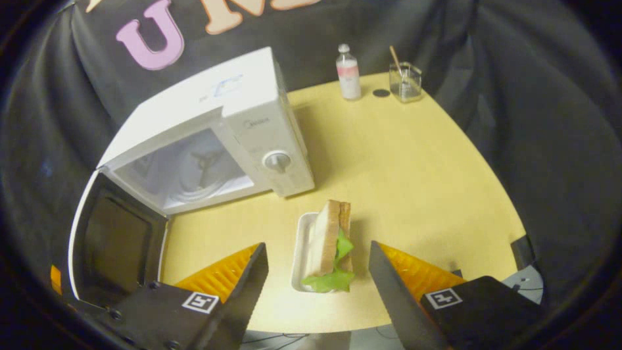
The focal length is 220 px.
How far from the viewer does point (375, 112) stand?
53.4 cm

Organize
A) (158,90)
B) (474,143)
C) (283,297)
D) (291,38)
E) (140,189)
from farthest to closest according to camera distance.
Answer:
(474,143) > (158,90) > (291,38) > (140,189) > (283,297)

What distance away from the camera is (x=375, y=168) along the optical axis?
0.43 meters

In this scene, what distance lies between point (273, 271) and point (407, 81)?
0.61 metres

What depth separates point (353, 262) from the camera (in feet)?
1.07

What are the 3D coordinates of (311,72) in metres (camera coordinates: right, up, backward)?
(0.000, 0.384, -0.617)

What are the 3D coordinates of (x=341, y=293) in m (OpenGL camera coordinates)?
(0.049, -0.223, -0.294)

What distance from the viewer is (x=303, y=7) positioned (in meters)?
0.40

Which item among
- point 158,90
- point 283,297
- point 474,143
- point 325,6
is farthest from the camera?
point 474,143

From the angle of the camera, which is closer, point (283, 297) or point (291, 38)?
point (283, 297)

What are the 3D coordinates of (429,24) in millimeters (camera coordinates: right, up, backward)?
(387, 551, -425)

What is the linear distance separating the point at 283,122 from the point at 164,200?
0.40 meters

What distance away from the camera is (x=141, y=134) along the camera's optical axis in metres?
0.28

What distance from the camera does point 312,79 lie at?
0.65 m

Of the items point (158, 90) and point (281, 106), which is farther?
point (158, 90)

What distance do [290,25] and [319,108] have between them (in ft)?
1.01

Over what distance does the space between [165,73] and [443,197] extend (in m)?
0.91

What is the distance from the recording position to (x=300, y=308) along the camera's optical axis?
0.954ft

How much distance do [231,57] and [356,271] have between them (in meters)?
0.72

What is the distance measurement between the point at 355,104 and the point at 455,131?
0.30 metres

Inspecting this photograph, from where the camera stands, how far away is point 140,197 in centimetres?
35.2

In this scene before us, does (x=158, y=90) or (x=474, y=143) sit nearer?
(x=158, y=90)

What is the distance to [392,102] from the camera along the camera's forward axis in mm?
543
